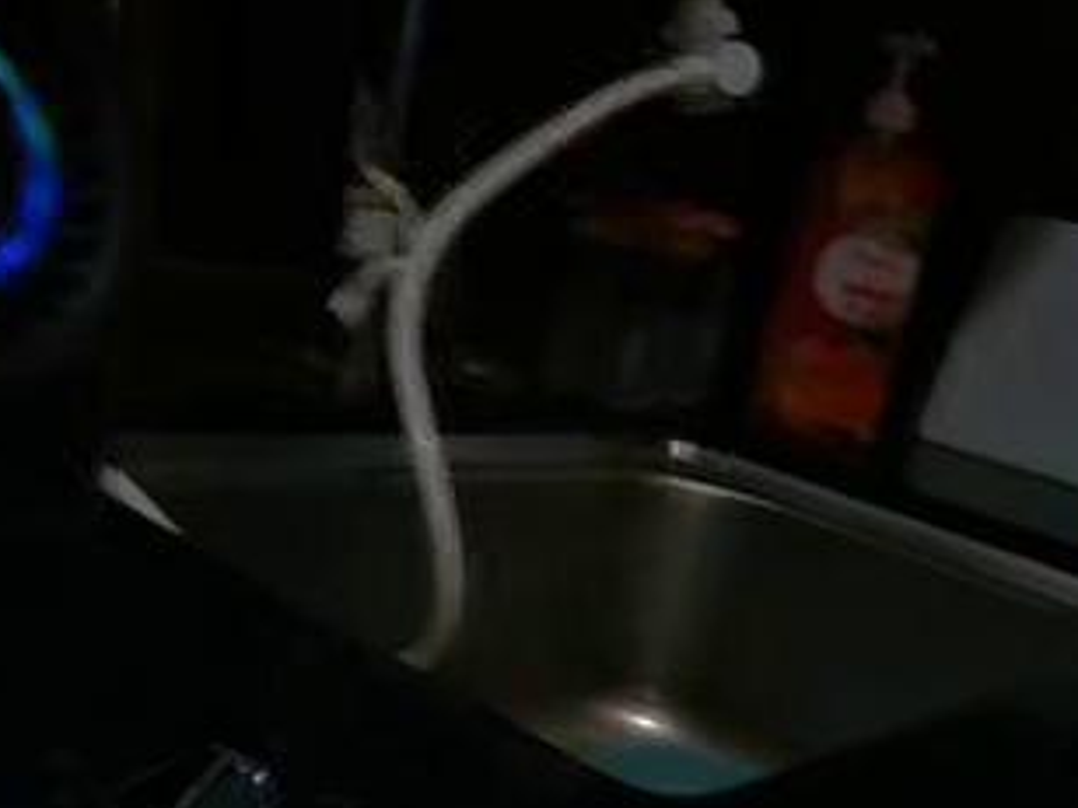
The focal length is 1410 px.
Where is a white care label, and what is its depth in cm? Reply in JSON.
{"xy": [866, 267], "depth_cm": 92.4}
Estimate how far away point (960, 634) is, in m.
0.83
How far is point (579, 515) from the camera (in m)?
0.86
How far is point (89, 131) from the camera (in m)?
0.42
